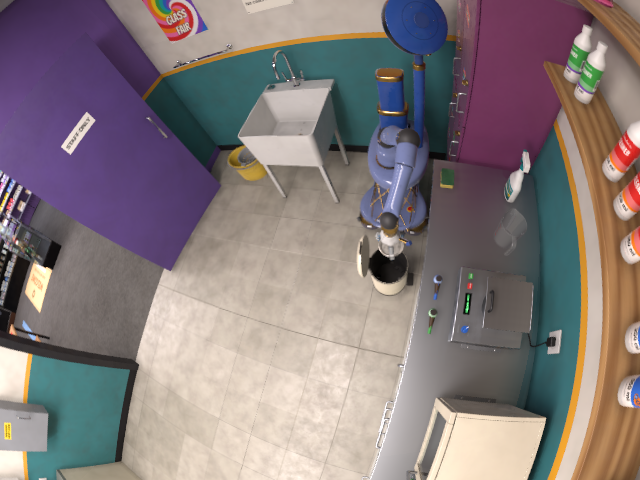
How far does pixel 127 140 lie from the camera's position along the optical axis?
66.86 inches

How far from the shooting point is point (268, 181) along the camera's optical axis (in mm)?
2665

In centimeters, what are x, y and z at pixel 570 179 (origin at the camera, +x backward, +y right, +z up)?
(-74.5, 95.4, 23.0)

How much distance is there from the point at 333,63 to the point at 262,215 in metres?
1.45

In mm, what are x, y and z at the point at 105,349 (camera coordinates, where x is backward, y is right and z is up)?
(-2406, -2495, -1274)

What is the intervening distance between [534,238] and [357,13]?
155.0cm

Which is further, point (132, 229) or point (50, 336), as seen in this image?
point (50, 336)

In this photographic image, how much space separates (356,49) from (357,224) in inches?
52.23

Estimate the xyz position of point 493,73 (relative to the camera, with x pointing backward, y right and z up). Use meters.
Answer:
(-0.797, 0.668, 0.641)

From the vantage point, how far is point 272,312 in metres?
2.12

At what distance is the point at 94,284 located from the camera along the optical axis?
2.86 meters

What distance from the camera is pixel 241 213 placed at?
259.2 centimetres

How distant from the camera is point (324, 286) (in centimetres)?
209.8

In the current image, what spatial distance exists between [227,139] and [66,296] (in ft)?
11.46

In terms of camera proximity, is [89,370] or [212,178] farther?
[212,178]

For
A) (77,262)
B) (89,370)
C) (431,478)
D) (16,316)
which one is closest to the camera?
(431,478)

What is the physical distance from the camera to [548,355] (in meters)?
0.73

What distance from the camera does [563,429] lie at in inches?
18.48

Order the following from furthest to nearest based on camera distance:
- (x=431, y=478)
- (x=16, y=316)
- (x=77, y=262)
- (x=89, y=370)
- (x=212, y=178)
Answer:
(x=16, y=316) → (x=77, y=262) → (x=212, y=178) → (x=89, y=370) → (x=431, y=478)

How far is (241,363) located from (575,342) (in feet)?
6.96

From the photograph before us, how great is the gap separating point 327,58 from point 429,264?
1503 millimetres

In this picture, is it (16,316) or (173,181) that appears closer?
(173,181)

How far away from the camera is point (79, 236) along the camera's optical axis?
342.3 centimetres
